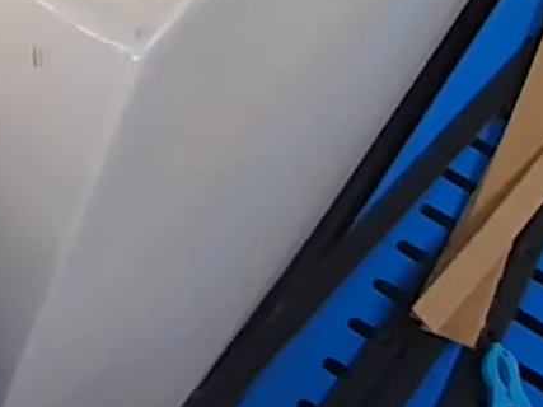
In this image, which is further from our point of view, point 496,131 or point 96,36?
point 496,131

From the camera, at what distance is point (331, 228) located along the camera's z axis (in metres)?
0.453

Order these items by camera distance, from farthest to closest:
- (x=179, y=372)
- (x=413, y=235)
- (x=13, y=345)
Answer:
(x=413, y=235)
(x=179, y=372)
(x=13, y=345)

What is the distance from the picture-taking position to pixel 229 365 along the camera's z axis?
42.6 centimetres

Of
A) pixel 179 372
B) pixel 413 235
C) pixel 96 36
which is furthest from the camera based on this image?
pixel 413 235

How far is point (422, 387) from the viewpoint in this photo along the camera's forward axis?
16.19 inches

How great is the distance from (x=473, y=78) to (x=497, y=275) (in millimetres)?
123

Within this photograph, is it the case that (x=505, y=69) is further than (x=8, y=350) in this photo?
Yes

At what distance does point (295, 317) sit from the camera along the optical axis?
431 millimetres

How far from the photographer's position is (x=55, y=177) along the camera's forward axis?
0.715ft

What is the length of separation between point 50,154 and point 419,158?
278mm

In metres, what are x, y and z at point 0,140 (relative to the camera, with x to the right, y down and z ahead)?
(-0.071, -0.016, 0.222)

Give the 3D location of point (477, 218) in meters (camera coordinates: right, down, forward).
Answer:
(0.108, 0.008, 0.426)

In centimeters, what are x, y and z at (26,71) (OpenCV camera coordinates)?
(-6.2, -3.3, 21.4)

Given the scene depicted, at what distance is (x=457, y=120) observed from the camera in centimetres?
46.3

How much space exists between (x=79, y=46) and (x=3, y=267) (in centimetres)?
6.6

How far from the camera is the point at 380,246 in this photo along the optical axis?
441mm

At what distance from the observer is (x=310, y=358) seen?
0.423 meters

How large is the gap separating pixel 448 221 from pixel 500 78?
0.304 ft

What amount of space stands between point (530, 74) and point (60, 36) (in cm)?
32.0

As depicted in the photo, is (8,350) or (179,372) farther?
(179,372)

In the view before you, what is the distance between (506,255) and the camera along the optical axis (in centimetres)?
42.0
